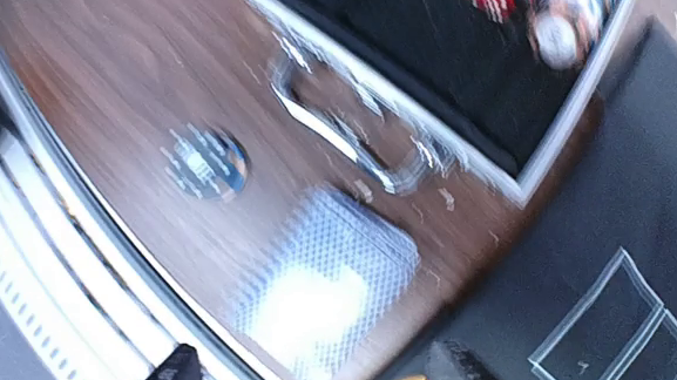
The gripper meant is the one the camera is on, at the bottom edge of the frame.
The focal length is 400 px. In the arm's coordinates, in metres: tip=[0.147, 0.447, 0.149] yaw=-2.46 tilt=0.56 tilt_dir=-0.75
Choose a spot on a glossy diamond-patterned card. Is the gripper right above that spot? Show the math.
Glossy diamond-patterned card: pixel (343, 264)
Spot straight below the gripper: (333, 287)
Error right in the image ≈ 0.005 m
Error up in the image ≈ 0.011 m
Image right, in the arm's axes = (cos(yaw), sin(yaw)) = (cos(-2.46), sin(-2.46)) = (-0.777, -0.630)
Image up, in the arm's axes = (-sin(yaw), cos(yaw)) = (0.630, -0.777)
Move = error right · image right + error up · image up = 0.005 · (-0.777, -0.630) + 0.011 · (0.630, -0.777) = (0.003, -0.012) m
New position = tip + move = (0.147, 0.447) + (0.003, -0.012) = (0.150, 0.435) m
Length of the move = √(0.003² + (-0.012)²) = 0.012 m
Lined up (within 0.02 m)? 0.012 < 0.02, so yes
